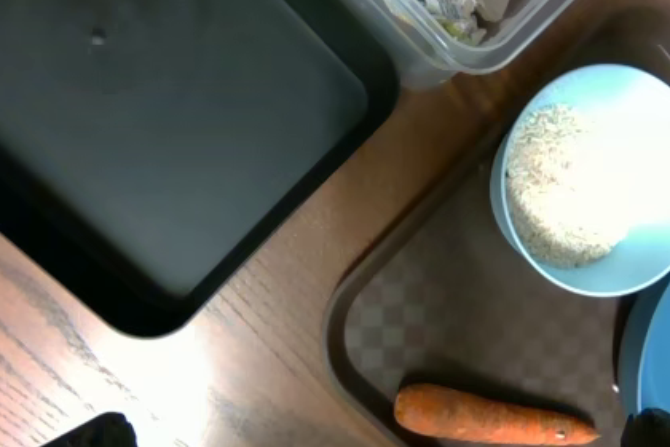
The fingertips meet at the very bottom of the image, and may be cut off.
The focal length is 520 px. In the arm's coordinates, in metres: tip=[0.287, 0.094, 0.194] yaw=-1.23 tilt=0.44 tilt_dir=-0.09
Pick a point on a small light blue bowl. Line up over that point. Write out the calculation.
Small light blue bowl: at (640, 117)
Where the gripper would land: (306, 294)
Gap right in the image ≈ 0.183 m
Gap up in the image ≈ 0.102 m
Image right, in the arm's axes = (cos(yaw), sin(yaw)) = (cos(-1.23), sin(-1.23)) = (0.334, -0.942)
Image up, in the arm's axes = (-sin(yaw), cos(yaw)) = (0.942, 0.334)
Move = gap right × image right + gap up × image up = 0.183 × (0.334, -0.942) + 0.102 × (0.942, 0.334) = (0.157, -0.138) m
Target = tip + move = (0.287, 0.094) + (0.157, -0.138) = (0.444, -0.044) m
Length of the move = √(0.157² + (-0.138)²) = 0.209 m
Lined up before the move (within 0.02 m)? 0.209 ≥ 0.02, so no
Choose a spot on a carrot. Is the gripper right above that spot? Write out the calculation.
Carrot: at (439, 412)
Where the gripper would land: (306, 294)
Gap right in the image ≈ 0.071 m
Gap up in the image ≈ -0.061 m
Image right, in the arm's axes = (cos(yaw), sin(yaw)) = (cos(-1.23), sin(-1.23)) = (0.334, -0.942)
Image up, in the arm's axes = (-sin(yaw), cos(yaw)) = (0.942, 0.334)
Move = gap right × image right + gap up × image up = 0.071 × (0.334, -0.942) + (-0.061) × (0.942, 0.334) = (-0.034, -0.087) m
Target = tip + move = (0.287, 0.094) + (-0.034, -0.087) = (0.253, 0.007) m
Length of the move = √((-0.034)² + (-0.087)²) = 0.093 m
Lined up (within 0.02 m)? 0.093 ≥ 0.02, so no
